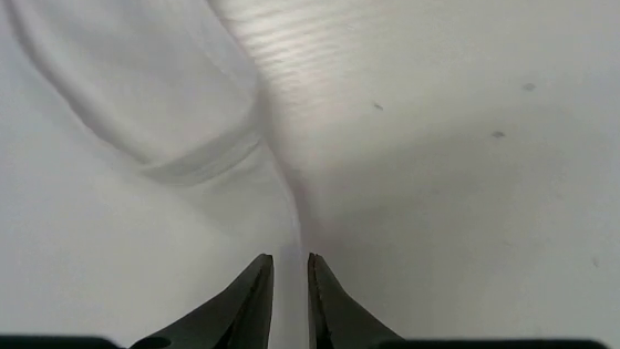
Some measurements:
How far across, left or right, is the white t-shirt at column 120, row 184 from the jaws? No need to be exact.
75 mm left.
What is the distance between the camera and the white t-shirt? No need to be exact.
186 mm.
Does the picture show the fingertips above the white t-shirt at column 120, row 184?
No.
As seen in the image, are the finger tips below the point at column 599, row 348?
No.
